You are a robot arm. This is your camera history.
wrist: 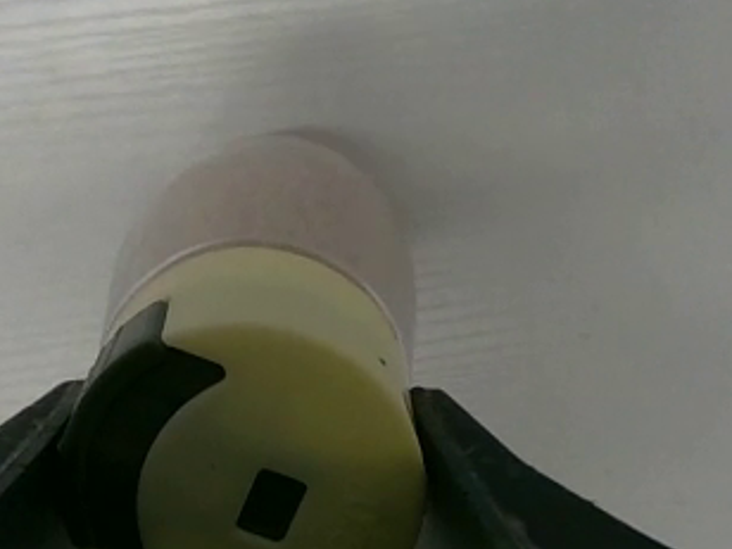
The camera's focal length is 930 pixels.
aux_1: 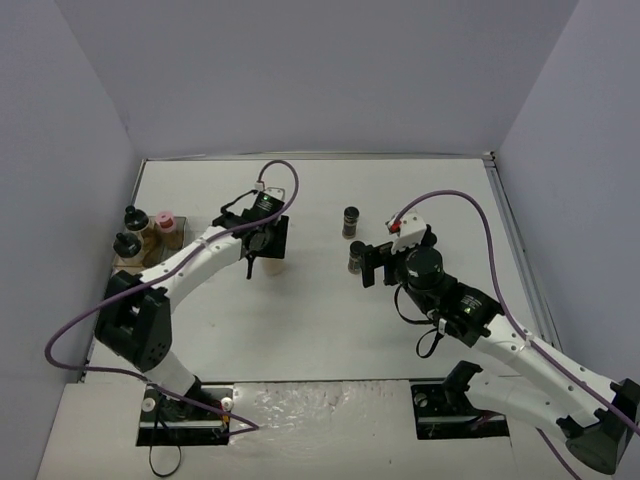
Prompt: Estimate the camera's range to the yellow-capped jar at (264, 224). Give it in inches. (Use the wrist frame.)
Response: 5.7

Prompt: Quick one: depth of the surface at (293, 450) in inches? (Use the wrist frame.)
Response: 4.5

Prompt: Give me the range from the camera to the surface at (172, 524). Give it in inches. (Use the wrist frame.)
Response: 4.6

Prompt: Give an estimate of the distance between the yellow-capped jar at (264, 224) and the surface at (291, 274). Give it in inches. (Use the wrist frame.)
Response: 0.8

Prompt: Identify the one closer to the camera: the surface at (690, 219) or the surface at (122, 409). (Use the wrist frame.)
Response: surface at (122, 409)

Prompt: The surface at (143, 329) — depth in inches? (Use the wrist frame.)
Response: 4.5

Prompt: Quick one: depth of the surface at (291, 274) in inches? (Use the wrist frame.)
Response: 5.0

